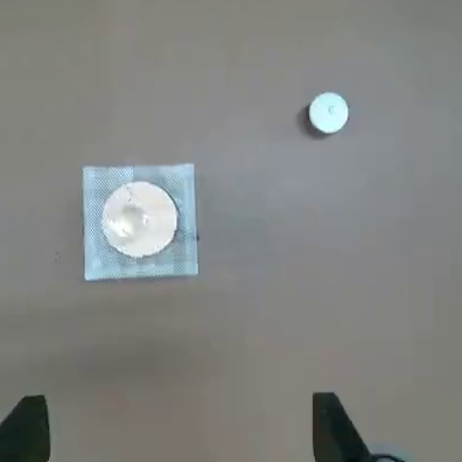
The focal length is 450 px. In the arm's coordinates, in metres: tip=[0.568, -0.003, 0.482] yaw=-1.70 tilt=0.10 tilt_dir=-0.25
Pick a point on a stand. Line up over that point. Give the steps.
Stand: at (139, 221)
Where the gripper would land: (200, 272)
Gap right in the picture ≈ -0.066 m
Gap up in the picture ≈ 0.070 m
Picture right, in the arm's axes = (cos(yaw), sin(yaw)) = (cos(-1.70), sin(-1.70)) = (-0.129, -0.992)
Picture up, in the arm's axes = (-sin(yaw), cos(yaw)) = (0.992, -0.129)
Move = gap right × picture right + gap up × picture up = -0.066 × (-0.129, -0.992) + 0.070 × (0.992, -0.129) = (0.078, 0.056) m
Goal = tip + move = (0.568, -0.003) + (0.078, 0.056) = (0.646, 0.053) m
Length of the move = √(0.078² + 0.056²) = 0.096 m
Lined up already (within 0.02 m)? 0.096 ≥ 0.02, so no
